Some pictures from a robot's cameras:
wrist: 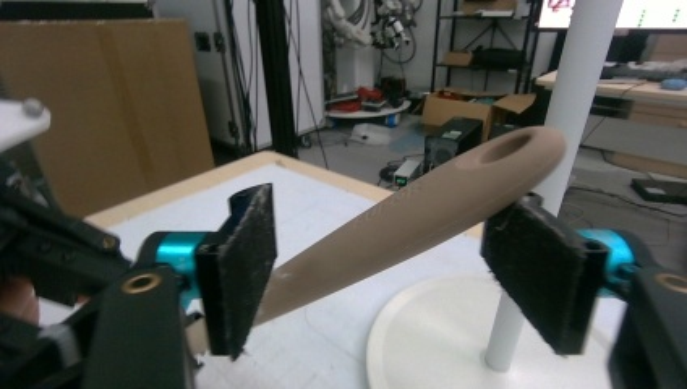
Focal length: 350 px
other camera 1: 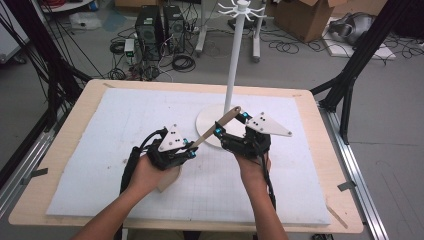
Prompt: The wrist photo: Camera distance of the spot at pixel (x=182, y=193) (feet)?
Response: 2.0

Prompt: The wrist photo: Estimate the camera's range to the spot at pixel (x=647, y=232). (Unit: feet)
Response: 5.3

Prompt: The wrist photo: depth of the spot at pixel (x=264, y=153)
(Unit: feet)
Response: 2.6

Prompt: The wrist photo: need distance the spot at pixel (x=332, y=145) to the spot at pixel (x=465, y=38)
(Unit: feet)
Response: 5.2

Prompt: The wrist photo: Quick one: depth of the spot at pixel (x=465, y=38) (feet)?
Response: 10.1

